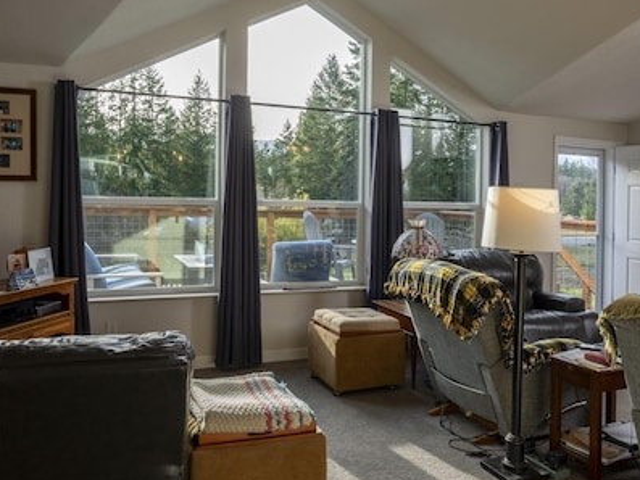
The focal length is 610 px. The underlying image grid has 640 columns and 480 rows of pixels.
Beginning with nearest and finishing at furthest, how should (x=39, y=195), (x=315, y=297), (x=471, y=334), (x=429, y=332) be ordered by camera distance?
(x=471, y=334) → (x=429, y=332) → (x=39, y=195) → (x=315, y=297)

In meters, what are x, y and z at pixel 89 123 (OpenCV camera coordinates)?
(-1.63, -0.83, 4.39)

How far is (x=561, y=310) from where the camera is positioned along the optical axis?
177 inches

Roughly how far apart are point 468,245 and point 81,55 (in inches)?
142

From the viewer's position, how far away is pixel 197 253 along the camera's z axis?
4.75 meters

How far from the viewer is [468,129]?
221 inches

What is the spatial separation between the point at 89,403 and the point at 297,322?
127 inches

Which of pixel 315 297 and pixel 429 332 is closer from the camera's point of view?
pixel 429 332

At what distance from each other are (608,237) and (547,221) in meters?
4.05

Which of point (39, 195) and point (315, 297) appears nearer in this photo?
point (39, 195)

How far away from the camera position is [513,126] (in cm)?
570

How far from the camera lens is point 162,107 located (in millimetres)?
4573

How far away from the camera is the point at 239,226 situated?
455 centimetres

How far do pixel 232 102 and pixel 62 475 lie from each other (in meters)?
3.23

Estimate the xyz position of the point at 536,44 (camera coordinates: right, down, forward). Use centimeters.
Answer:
(165, -150, 456)

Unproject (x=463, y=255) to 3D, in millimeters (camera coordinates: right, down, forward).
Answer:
(1116, 117, 4713)

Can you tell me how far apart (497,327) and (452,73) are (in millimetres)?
3240

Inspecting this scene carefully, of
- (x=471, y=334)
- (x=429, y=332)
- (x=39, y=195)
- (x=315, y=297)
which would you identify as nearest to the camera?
(x=471, y=334)

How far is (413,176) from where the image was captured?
5.44 metres

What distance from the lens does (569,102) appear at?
541 centimetres

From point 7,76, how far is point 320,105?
2.29 meters

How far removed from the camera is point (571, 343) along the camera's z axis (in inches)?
123

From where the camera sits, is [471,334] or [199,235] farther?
[199,235]
